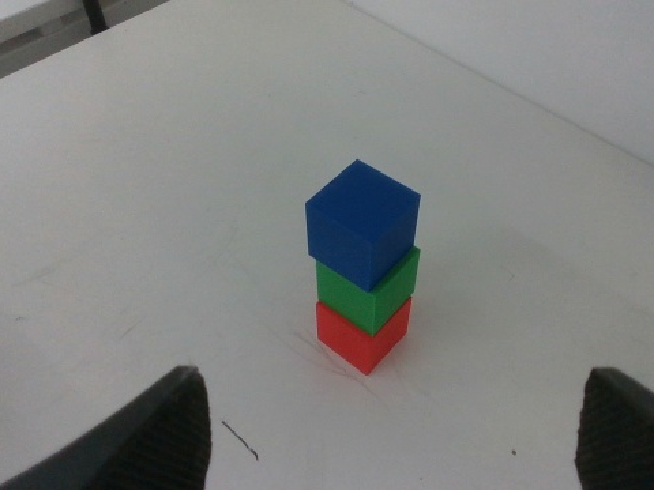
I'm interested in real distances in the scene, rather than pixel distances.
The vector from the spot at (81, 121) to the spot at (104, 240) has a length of 16.4 centimetres.
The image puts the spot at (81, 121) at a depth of 64.9 centimetres.
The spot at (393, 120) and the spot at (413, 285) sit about 26.5 centimetres from each other.
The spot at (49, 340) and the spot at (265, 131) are 27.8 centimetres apart.
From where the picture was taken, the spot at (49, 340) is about 49.4 centimetres away.
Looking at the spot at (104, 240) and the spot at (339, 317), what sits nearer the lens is the spot at (339, 317).
